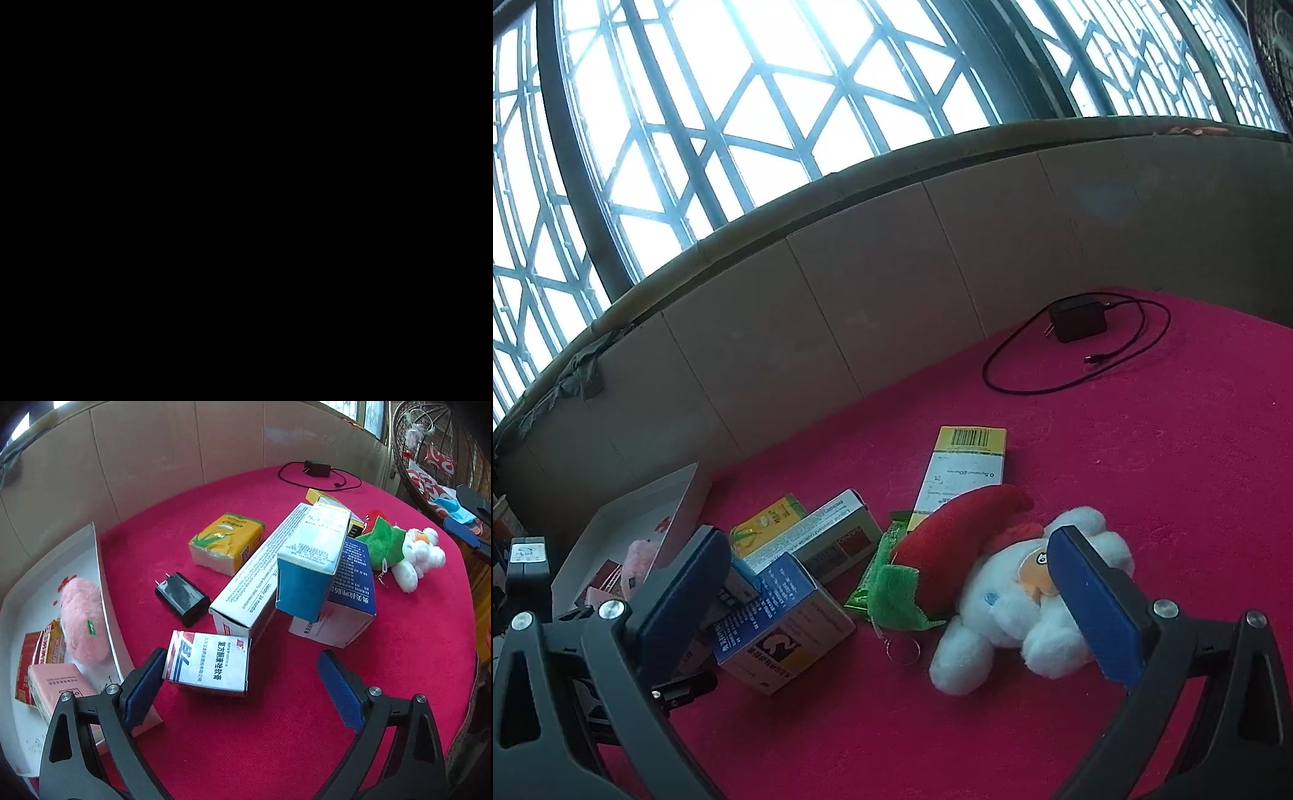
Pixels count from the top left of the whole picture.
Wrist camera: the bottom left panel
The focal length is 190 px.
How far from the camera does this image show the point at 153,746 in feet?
0.303

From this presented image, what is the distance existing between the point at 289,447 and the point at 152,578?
0.572 meters

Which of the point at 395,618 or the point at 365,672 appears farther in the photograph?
the point at 395,618

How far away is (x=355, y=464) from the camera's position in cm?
79.7

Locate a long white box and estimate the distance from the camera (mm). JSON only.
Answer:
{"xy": [261, 576], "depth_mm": 124}

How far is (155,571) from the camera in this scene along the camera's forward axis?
19.3 centimetres

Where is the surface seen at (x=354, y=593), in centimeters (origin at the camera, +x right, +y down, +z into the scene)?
(7.0, -0.6, 10.5)

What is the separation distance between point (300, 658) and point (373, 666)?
6.7 centimetres

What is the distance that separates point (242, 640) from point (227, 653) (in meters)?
0.012

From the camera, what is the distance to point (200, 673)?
0.321 feet

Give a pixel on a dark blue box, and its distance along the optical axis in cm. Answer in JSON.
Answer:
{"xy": [346, 597], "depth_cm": 10.3}

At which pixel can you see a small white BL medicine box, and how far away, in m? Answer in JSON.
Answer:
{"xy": [209, 664], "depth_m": 0.101}

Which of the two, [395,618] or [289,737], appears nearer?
[289,737]

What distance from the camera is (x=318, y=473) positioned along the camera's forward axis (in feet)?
1.281

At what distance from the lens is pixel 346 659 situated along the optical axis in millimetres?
129

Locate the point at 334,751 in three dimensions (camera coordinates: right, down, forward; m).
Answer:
(0.062, 0.103, 0.088)

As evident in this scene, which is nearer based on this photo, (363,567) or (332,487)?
(363,567)

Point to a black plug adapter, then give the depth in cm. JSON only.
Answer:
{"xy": [181, 599], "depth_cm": 14.4}

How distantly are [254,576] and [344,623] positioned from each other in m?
0.068

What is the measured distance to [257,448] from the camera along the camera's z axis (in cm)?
37.0

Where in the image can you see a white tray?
[101, 573]

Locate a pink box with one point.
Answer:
(58,687)

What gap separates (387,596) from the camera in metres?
0.164
